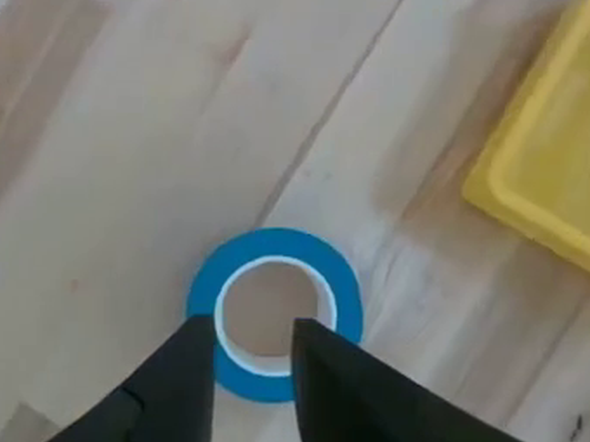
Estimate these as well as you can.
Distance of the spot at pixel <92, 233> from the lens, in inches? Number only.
8
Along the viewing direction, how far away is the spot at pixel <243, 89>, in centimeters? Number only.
22
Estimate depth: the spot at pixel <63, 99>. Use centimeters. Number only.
21
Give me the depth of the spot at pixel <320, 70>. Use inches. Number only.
9
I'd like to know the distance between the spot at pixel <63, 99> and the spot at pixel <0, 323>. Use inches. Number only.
4
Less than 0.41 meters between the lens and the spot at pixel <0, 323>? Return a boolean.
true
